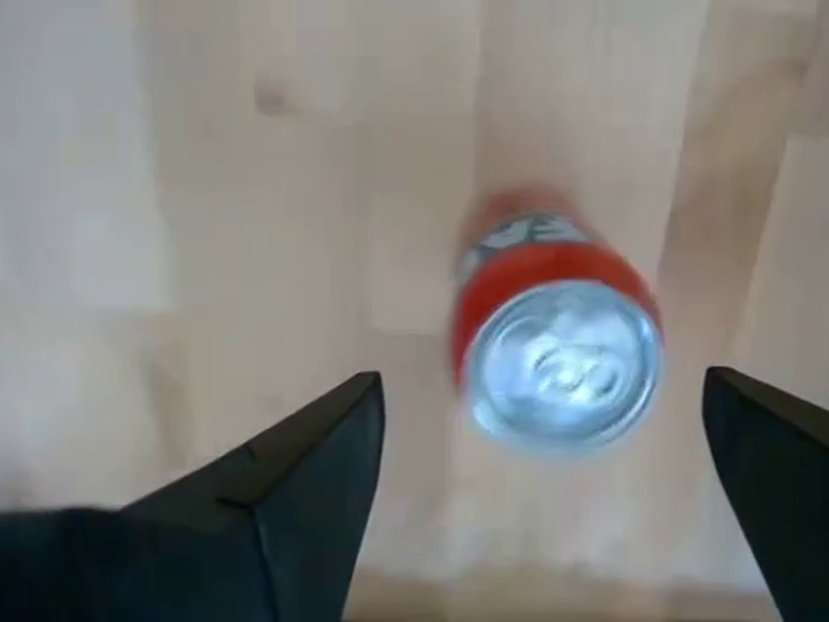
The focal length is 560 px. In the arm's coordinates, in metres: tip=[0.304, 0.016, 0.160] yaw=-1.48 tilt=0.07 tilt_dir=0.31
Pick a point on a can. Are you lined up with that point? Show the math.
Can: pixel (556, 330)
Going straight down, the gripper lands at: (529, 331)
Offset right in the image: about 0.007 m
Offset up in the image: about 0.000 m
Image right, in the arm's axes = (cos(yaw), sin(yaw)) = (cos(-1.48), sin(-1.48)) = (0.091, -0.996)
Image up, in the arm's axes = (-sin(yaw), cos(yaw)) = (0.996, 0.091)
Move = offset right * image right + offset up * image up = 0.007 * (0.091, -0.996) + 0.000 * (0.996, 0.091) = (0.001, -0.007) m
Target = tip + move = (0.304, 0.016) + (0.001, -0.007) = (0.305, 0.009) m
Length of the move = sqrt(0.001^2 + (-0.007)^2) = 0.007 m
Lined up (within 0.02 m)? 0.007 < 0.02, so yes
